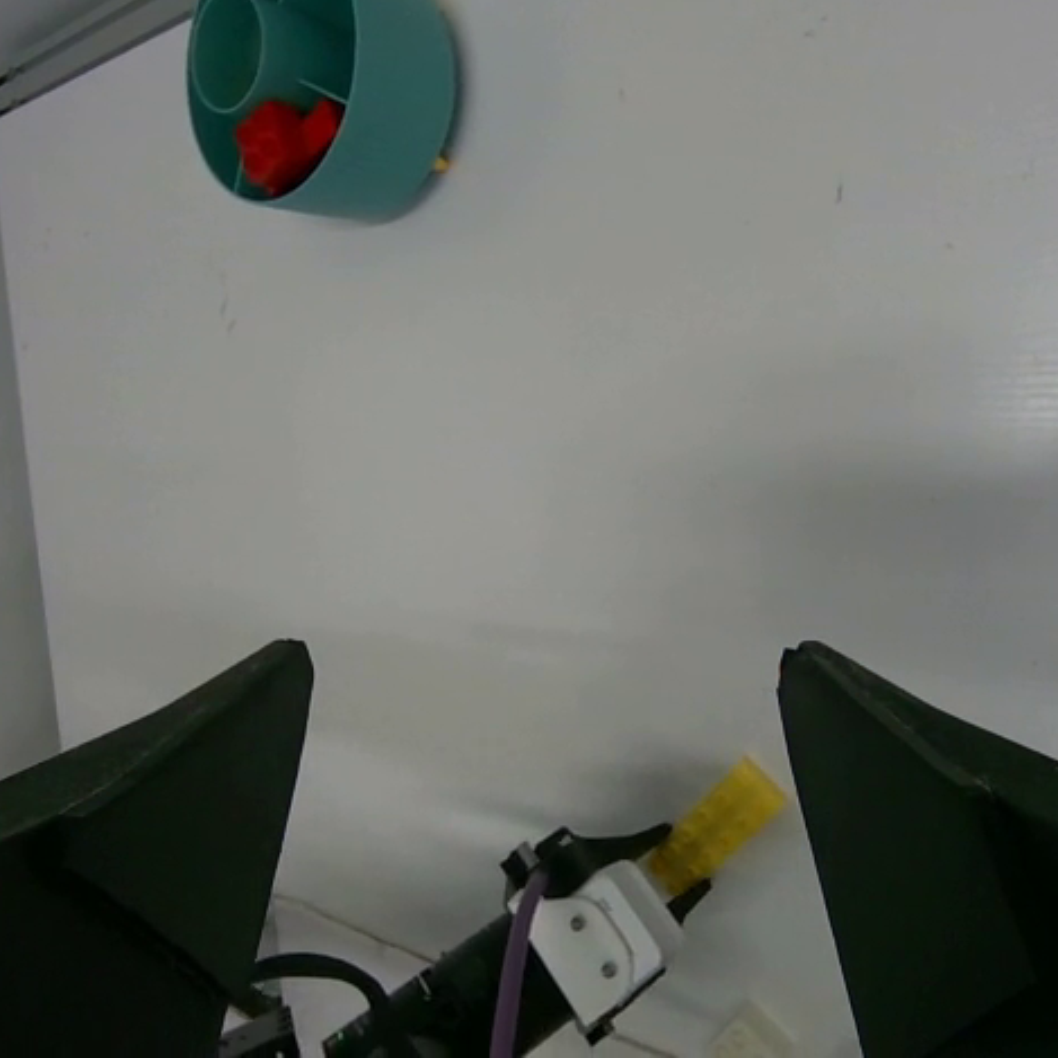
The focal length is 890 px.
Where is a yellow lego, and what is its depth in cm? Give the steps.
Position in the image: (747, 799)
Edges: (693, 809), (736, 852)
Span in the image = sqrt((736 - 693)**2 + (852 - 809)**2) = 61 px
True span ~ 3.2 cm
Depth = focal length * true span / span in the image = 890 * 3.2 / 61 = 46.7 cm
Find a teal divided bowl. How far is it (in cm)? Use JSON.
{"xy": [359, 41], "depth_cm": 44.3}
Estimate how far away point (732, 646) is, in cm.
46.9
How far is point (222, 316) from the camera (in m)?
0.682
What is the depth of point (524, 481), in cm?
53.4
